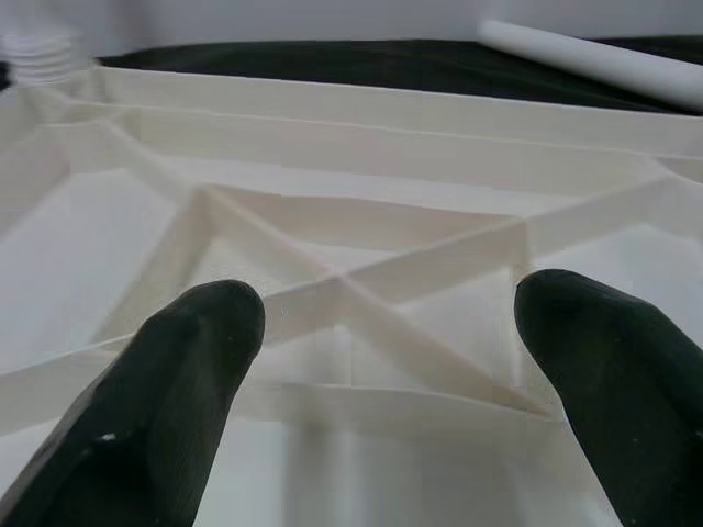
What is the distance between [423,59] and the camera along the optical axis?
446 mm

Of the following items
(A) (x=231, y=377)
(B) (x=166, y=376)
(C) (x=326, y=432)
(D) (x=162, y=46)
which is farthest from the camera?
(D) (x=162, y=46)

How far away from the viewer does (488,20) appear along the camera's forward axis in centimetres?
47.8

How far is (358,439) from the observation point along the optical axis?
14.6cm

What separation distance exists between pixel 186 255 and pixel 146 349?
0.16 m

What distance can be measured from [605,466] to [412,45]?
0.48 metres

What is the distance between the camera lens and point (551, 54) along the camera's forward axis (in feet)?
1.32

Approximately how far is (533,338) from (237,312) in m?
0.06

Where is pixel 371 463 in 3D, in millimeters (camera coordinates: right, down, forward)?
(6, 66, 141)

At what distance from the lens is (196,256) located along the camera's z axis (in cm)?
21.5

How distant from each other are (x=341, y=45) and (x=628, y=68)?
0.896 feet

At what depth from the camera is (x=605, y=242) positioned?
22.3 centimetres

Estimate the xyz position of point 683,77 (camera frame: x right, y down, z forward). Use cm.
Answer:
(25.8, -14.4, 33.4)

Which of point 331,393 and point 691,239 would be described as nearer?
point 331,393

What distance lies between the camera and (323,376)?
0.16 metres

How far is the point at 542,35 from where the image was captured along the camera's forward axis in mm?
407

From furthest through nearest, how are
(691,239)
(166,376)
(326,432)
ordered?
(691,239) → (326,432) → (166,376)

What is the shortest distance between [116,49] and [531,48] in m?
0.41

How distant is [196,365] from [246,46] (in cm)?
44.8

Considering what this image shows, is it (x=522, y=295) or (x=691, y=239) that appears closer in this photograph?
(x=522, y=295)

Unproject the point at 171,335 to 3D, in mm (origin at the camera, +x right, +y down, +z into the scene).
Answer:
(-29, 12, 68)

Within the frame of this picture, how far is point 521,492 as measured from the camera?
12.2 centimetres

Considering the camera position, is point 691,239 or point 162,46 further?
point 162,46
